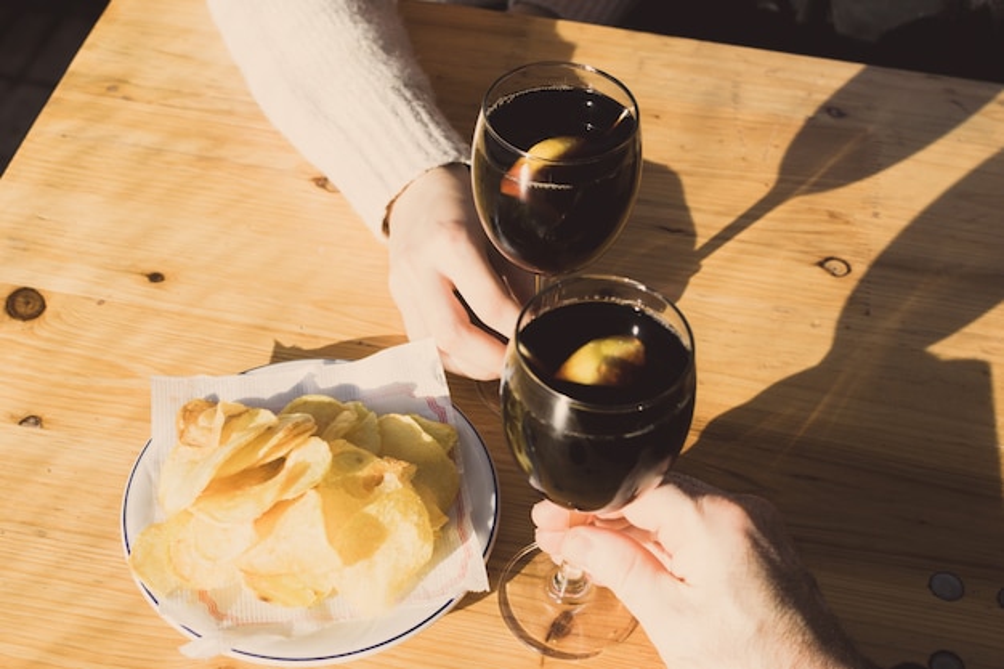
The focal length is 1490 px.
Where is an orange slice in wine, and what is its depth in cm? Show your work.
Position in the image: (605, 361)
Edge pixels: (555, 374), (643, 353)
Span in the image = sqrt((643 - 555)**2 + (374 - 353)**2) = 90 px
True span ~ 3.6 cm
Distance from the camera = focal length * true span / span in the image = 1490 * 3.6 / 90 = 59.6 cm
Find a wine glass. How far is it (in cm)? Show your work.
Position in the image: (589, 435)
Edge pixels: (557, 656), (615, 278)
Span in the image = sqrt((615 - 557)**2 + (656 - 278)**2) = 382 px
True span ~ 15.4 cm
Distance from the camera = focal length * true span / span in the image = 1490 * 15.4 / 382 = 60.1 cm
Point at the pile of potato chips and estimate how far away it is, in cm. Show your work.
Position in the image: (300, 501)
Edge pixels: (140, 533), (457, 488)
Span in the image = sqrt((457 - 140)**2 + (533 - 488)**2) = 320 px
True span ~ 13.7 cm
Distance from the camera = focal length * true span / span in the image = 1490 * 13.7 / 320 = 63.8 cm
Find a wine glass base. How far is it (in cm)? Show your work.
Position in the image: (558, 615)
Edge pixels: (501, 581), (621, 640)
Span in the image = sqrt((621 - 501)**2 + (640 - 581)**2) = 134 px
True span ~ 6.0 cm
Distance from the camera = focal length * true span / span in the image = 1490 * 6.0 / 134 = 66.7 cm
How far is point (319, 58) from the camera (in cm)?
86.7
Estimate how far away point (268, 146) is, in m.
0.859
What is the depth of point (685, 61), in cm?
92.1
